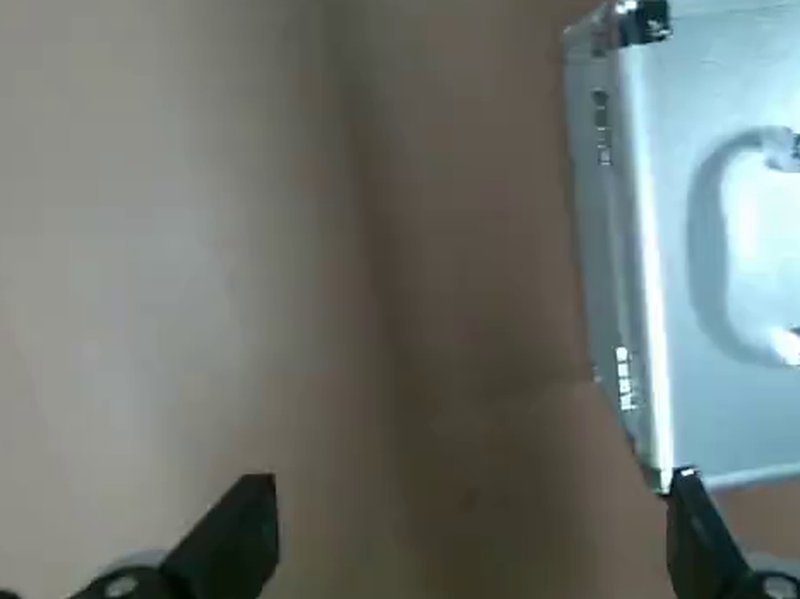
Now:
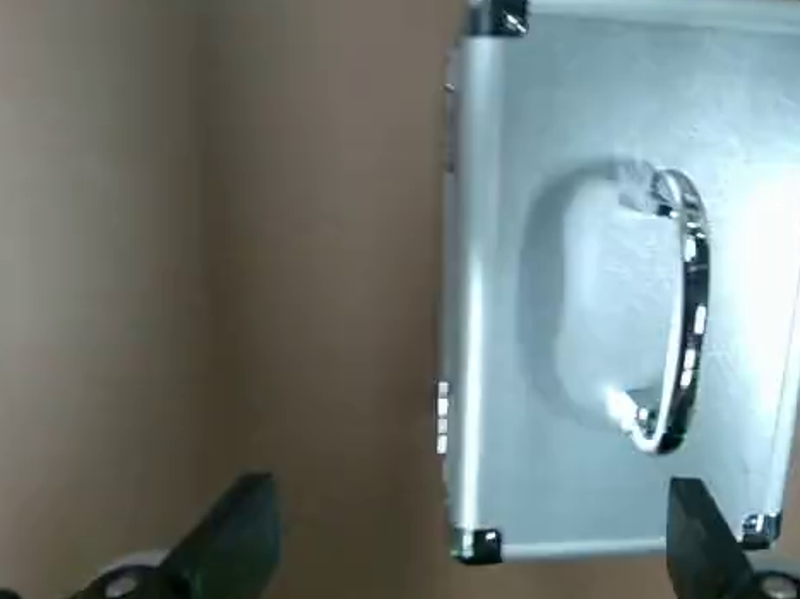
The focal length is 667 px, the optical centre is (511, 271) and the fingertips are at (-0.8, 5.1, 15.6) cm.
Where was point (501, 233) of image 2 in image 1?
[663, 210]
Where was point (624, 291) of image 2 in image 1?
[778, 243]
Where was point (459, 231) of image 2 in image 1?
[629, 214]
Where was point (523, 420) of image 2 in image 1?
[704, 368]
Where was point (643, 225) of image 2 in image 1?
[790, 183]
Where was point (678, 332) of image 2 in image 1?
out of view
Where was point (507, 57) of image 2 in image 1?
[656, 59]
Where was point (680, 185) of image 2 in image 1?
out of view
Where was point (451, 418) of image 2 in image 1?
[635, 377]
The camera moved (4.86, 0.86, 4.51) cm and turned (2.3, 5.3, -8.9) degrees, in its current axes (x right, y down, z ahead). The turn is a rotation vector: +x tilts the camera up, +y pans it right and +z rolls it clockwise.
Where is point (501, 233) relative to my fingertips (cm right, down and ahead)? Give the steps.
Match in image 1: (663, 210)
Lens distortion: small
Without the rotation = (663, 210) rotated by (-2.3, -5.3, 8.9) degrees = (605, 257)
Shift in x = 605 - 501 = 104 px
Pixels from centre = 605 - 511 = 94 px
Depth = (focal length × move right - pixels from centre × move ahead) / shift = (667 × 4.86 - 94 × 4.51) / 104 = (3241.62 - 423.94) / 104 = 2817.68 / 104 = 27.1 cm
Right of the camera = (x - centre x) × depth / focal length = (501 - 511) × 27.1 / 667 = -0.4 cm
Down from the camera = (y - centre y) × depth / focal length = (233 - 271) × 27.1 / 667 = -1.5 cm
Offset = (right, down, depth) - fingertips = (-0.4, -1.5, 27.1) - (-0.8, 5.1, 15.6) = (0.4, -6.6, 11.5) cm
Would the fingertips close on that exact spot? no
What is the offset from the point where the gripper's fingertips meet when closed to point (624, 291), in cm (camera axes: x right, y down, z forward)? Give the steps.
Match in image 1: (778, 243)
Lens distortion: small
Without the rotation = (778, 243) rotated by (-2.3, -5.3, 8.9) degrees = (708, 306)
Shift in x = 708 - 624 = 84 px
Pixels from centre = 708 - 511 = 197 px
Depth = (focal length × move right - pixels from centre × move ahead) / shift = (667 × 4.86 - 197 × 4.51) / 84 = (3241.62 - 888.47) / 84 = 2353.15 / 84 = 28.0 cm
Right of the camera = (x - centre x) × depth / focal length = (624 - 511) × 28.0 / 667 = 4.7 cm
Down from the camera = (y - centre y) × depth / focal length = (291 - 271) × 28.0 / 667 = 0.8 cm
Offset = (right, down, depth) - fingertips = (4.7, 0.8, 28.0) - (-0.8, 5.1, 15.6) = (5.5, -4.3, 12.4) cm
Would the fingertips close on that exact spot? no
